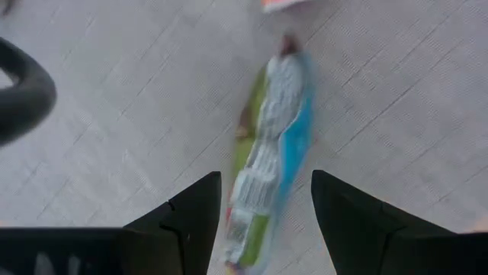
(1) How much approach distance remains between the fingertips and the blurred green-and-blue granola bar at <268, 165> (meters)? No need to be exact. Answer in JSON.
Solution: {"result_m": 0.02}
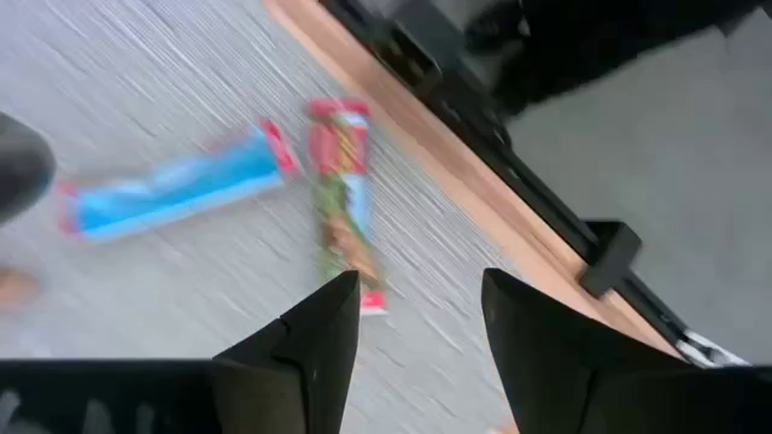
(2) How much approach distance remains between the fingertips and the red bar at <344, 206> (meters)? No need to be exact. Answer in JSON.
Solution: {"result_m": 0.15}
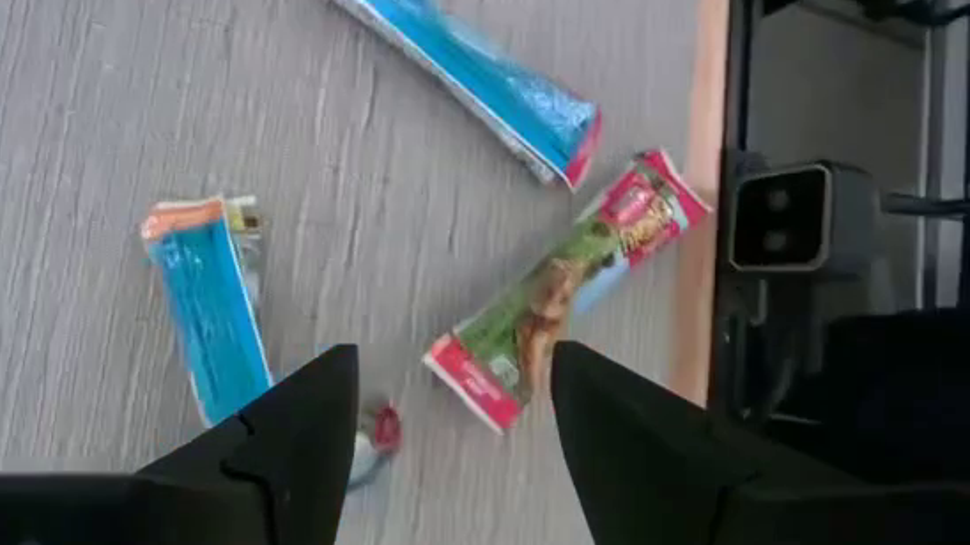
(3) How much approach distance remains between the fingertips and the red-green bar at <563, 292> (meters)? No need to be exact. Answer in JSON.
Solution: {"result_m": 0.12}
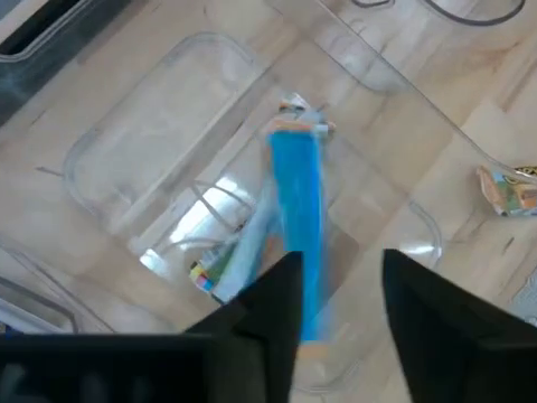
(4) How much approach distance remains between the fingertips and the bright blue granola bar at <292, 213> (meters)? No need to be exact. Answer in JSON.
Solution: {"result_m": 0.11}
